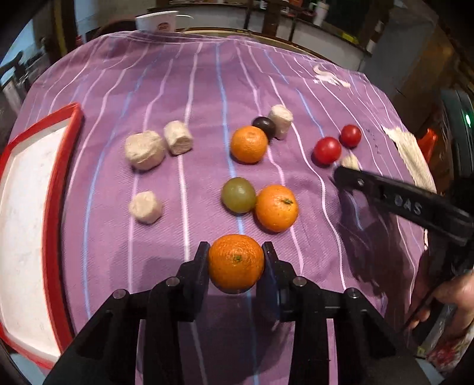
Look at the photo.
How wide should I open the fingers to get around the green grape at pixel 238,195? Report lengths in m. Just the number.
0.027
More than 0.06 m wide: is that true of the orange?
no
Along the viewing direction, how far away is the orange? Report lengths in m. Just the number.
0.097
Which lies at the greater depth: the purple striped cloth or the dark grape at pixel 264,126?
purple striped cloth
